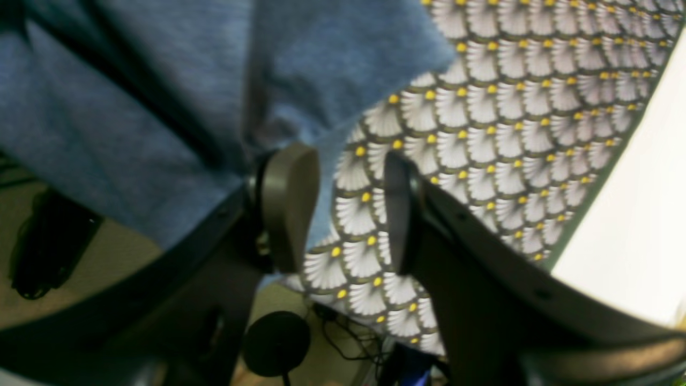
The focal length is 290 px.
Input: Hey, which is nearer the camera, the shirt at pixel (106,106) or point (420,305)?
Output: the shirt at pixel (106,106)
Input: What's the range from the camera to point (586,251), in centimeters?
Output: 27.0 centimeters
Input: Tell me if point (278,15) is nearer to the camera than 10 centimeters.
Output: nope
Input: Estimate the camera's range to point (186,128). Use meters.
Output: 0.131 meters
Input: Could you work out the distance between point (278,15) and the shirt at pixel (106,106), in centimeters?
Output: 8.3 centimeters
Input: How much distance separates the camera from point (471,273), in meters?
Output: 0.065 meters
